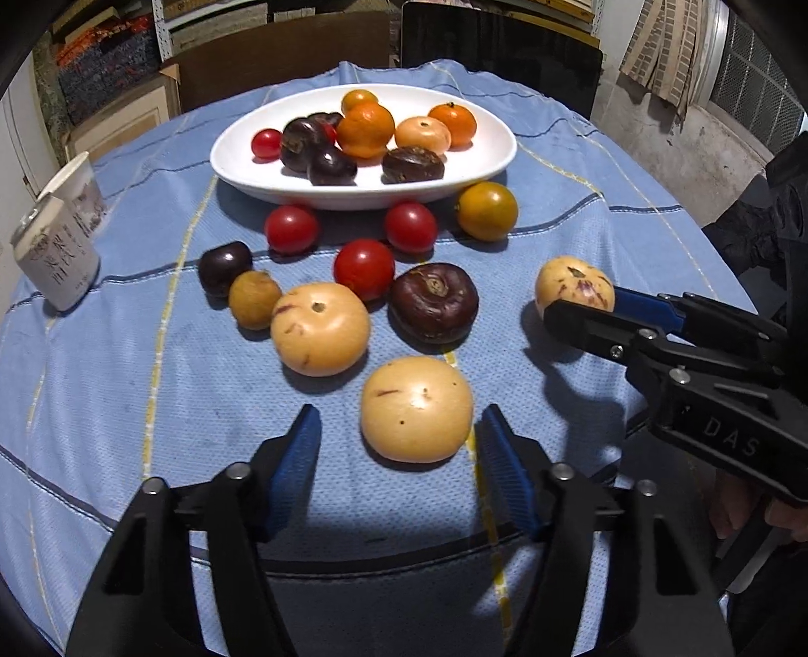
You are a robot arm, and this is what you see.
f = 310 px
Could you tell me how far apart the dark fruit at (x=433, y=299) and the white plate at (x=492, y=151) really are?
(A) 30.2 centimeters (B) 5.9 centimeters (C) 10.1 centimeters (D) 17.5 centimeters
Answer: D
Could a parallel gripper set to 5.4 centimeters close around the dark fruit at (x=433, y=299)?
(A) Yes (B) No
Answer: A
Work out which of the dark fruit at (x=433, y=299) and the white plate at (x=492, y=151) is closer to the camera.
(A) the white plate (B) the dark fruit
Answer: B
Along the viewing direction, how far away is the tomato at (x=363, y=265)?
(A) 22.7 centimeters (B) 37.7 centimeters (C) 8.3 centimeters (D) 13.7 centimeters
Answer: D
